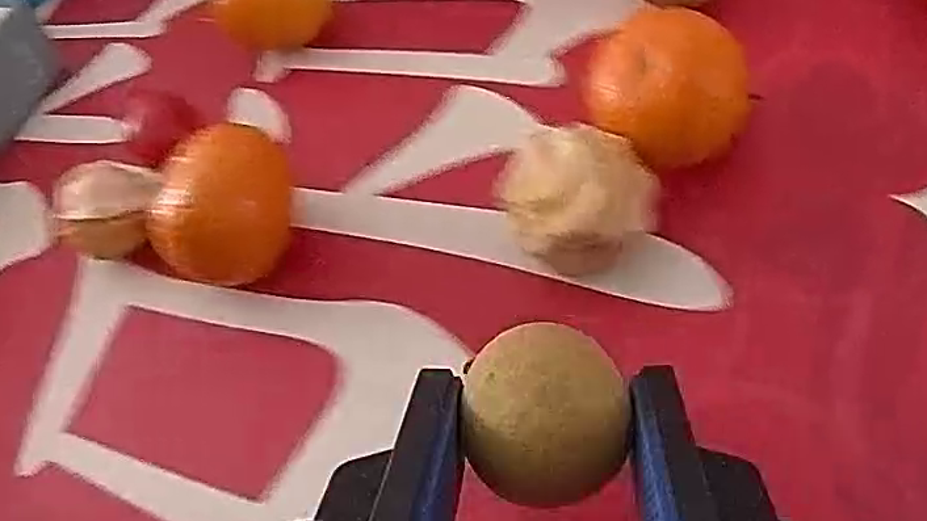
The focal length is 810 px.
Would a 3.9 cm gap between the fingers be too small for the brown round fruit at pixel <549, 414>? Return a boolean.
false
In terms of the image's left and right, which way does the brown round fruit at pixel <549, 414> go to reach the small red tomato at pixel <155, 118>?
left
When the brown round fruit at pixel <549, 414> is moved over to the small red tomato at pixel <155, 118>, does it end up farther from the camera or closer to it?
farther
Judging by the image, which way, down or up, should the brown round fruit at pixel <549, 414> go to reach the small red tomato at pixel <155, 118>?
up
